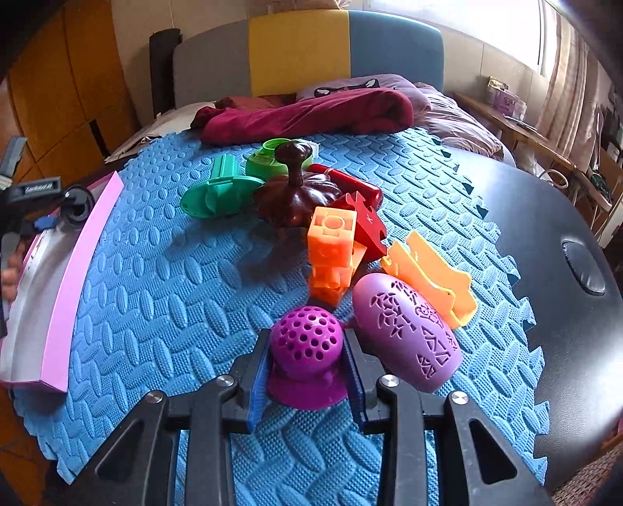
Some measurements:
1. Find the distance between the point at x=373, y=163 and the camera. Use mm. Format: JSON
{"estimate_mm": 249}
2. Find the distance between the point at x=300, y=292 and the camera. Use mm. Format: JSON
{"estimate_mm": 153}
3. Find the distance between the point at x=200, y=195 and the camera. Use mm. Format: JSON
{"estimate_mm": 176}
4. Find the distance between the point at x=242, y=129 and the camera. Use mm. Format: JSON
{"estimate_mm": 282}
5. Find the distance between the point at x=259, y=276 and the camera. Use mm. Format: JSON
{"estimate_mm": 161}
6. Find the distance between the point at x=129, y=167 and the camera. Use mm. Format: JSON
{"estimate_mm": 317}
